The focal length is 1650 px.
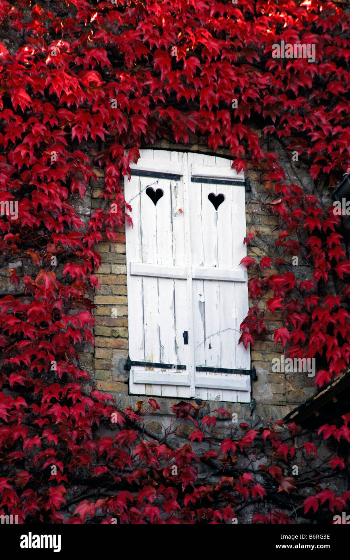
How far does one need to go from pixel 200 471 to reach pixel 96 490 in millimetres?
903

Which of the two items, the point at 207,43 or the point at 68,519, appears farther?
the point at 207,43

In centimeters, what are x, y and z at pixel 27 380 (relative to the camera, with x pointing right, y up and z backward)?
(-103, -70, -1157)

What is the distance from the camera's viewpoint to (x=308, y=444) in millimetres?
12367

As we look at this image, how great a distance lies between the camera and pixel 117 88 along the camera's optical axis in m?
13.1

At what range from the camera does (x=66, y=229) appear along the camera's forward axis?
12.5 meters

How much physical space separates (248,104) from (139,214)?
1.50 metres

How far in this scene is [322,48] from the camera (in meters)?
14.4

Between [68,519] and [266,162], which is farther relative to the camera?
[266,162]

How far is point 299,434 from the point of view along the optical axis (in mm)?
12492

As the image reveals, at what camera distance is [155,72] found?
13.5 metres

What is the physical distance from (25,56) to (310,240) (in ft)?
8.97

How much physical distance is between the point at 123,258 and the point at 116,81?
1580 mm

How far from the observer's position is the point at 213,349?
12750 mm

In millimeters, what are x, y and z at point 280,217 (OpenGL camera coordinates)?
(858, 509, -13430)

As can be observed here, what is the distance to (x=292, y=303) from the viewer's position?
13.0 metres

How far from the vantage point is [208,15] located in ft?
45.6

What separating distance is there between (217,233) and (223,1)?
2.20 metres

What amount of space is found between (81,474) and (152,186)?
2657 mm

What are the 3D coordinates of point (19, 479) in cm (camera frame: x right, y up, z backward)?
(-105, -135, -1115)
